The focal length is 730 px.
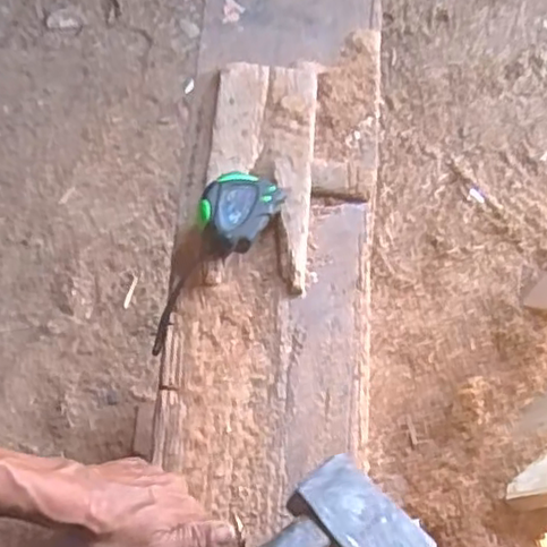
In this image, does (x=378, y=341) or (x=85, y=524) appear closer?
(x=85, y=524)

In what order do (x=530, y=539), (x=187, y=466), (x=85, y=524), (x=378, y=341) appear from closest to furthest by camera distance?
(x=85, y=524) < (x=187, y=466) < (x=530, y=539) < (x=378, y=341)

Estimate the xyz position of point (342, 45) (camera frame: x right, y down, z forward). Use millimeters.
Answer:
(78, -249, 873)

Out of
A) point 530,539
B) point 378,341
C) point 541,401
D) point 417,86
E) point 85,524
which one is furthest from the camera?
point 417,86

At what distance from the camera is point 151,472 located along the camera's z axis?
21.71 inches

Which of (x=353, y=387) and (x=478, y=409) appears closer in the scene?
(x=353, y=387)

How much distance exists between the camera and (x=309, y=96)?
2.694 ft

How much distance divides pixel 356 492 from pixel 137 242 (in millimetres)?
1042

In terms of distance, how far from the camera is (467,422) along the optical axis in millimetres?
1249

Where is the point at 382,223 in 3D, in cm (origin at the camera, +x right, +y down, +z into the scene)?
(22.3, -9.4, 152.2)

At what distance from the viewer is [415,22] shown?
1768mm

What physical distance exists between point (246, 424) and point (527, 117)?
4.038 ft

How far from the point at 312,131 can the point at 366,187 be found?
8.4 centimetres

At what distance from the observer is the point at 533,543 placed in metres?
1.098

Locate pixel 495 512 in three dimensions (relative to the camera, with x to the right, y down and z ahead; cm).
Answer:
(36.0, 38.6, 112.6)

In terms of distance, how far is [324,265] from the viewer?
74.2 centimetres

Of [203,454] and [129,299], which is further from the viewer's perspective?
[129,299]

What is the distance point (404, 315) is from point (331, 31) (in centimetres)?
66.5

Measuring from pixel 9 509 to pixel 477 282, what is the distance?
113.9 cm

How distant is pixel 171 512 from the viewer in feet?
1.706

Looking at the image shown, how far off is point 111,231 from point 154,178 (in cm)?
16.6

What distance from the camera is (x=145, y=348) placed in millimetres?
1371

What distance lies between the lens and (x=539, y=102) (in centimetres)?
166.0
